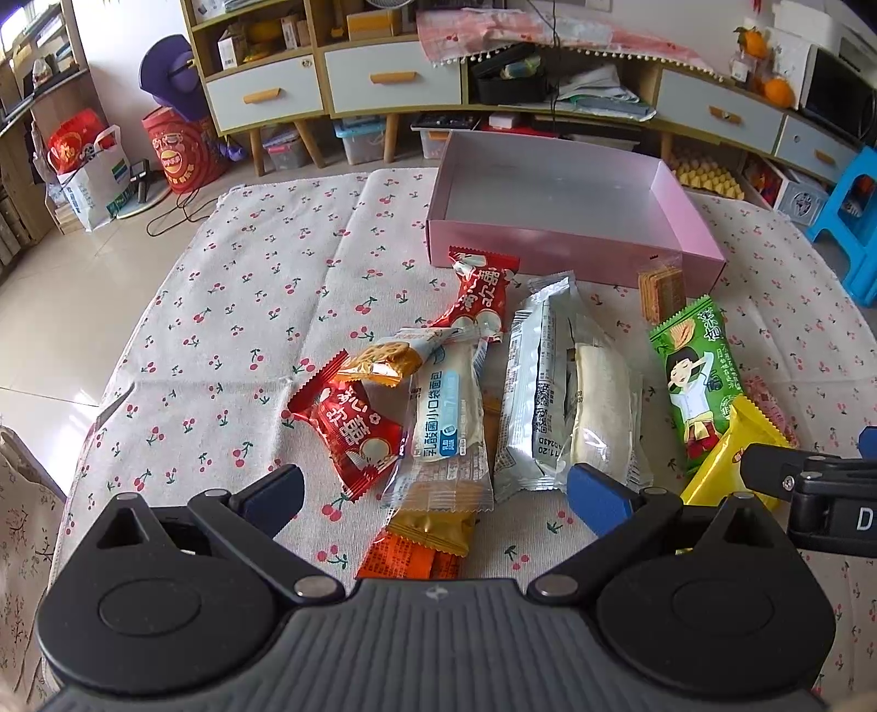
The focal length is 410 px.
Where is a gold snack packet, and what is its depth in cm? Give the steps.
Position in the image: (445, 532)
Edges: (390, 518), (471, 535)
Apparent size = sqrt((471 - 390)^2 + (535 - 518)^2) = 83 px
True size: about 3.9 cm
Depth = focal length * true size / apparent size = 410 * 3.9 / 83 = 19.3 cm
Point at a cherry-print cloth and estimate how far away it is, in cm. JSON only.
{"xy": [296, 273], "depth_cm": 33.1}
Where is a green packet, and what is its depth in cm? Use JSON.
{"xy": [689, 342], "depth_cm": 22.0}
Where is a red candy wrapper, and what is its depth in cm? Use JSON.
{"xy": [485, 275], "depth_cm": 26.7}
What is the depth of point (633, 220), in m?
0.361
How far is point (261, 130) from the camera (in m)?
1.030
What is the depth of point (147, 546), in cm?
6.0
